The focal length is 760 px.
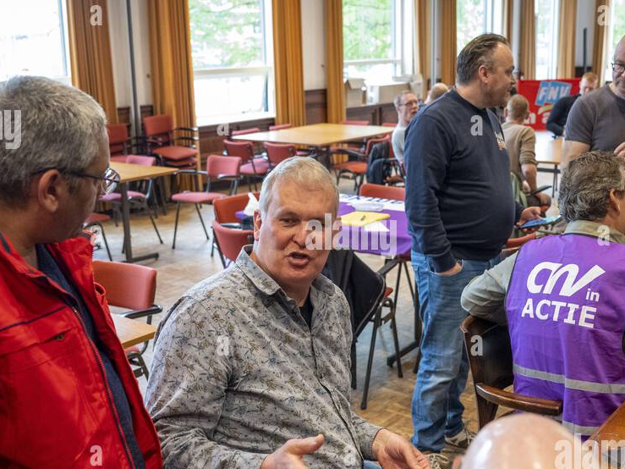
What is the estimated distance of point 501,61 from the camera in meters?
2.87

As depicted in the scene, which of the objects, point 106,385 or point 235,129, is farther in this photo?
point 235,129

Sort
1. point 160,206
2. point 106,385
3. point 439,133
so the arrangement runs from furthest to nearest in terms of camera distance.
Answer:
point 160,206 > point 439,133 > point 106,385

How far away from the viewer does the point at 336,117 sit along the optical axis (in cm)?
1138

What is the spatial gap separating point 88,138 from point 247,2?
9539mm

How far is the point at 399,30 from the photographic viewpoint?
41.9 feet

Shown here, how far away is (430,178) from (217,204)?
6.46 feet

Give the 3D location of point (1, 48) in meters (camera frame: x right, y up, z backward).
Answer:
(-3.16, 1.88, -8.05)

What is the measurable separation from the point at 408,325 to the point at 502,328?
8.53 feet

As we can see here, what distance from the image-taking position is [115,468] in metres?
1.34

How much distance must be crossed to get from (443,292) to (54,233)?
6.39 ft

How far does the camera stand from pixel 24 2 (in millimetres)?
8196

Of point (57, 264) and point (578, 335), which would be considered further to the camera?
point (578, 335)

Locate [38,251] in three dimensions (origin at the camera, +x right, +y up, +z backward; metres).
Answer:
(-0.52, -0.03, -1.49)

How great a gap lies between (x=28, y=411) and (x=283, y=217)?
712 millimetres

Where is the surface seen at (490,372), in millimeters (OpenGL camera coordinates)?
(564, -436, -2372)

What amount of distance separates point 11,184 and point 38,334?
249mm

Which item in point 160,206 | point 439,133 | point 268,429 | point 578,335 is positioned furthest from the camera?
point 160,206

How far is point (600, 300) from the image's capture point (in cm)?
204

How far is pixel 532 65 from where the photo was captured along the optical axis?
15370 millimetres

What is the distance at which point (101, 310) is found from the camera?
1502 mm

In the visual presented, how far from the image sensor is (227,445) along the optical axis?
5.27 feet

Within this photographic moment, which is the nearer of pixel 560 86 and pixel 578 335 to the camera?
pixel 578 335
